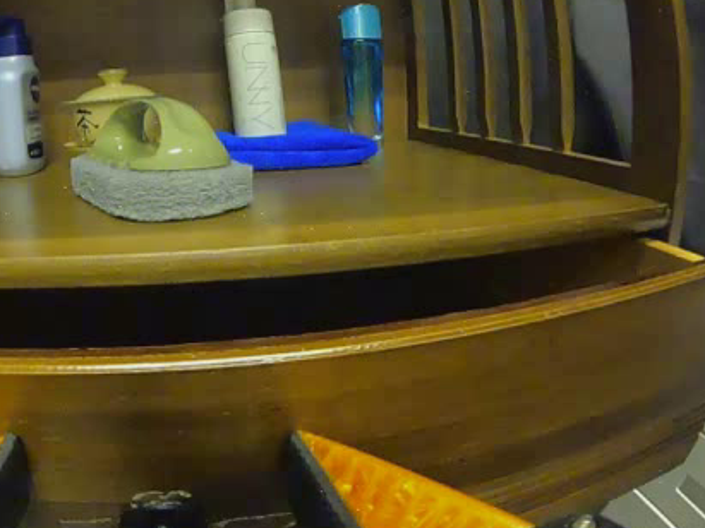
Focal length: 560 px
Is the point at <76, 69> or the point at <52, 458> the nearer one?
point at <52, 458>
does the camera sit more than 80 centimeters from the point at <565, 108>
Return a boolean.
False
camera to the point at <247, 271> distance pls
Give it in cm. Just the number.
20.6
Distance of the point at <273, 381> from the lens? Give it in cm. Just the number.
14.3
camera to the point at <414, 91> distance pls
Give it in cm. Just the number.
55.0
distance camera the point at <560, 384>
Give it in cm. Just the number.
18.2
how far is the point at <52, 458> from the point at <247, 271> in real life
Give it in cm. Just the number.
10.4
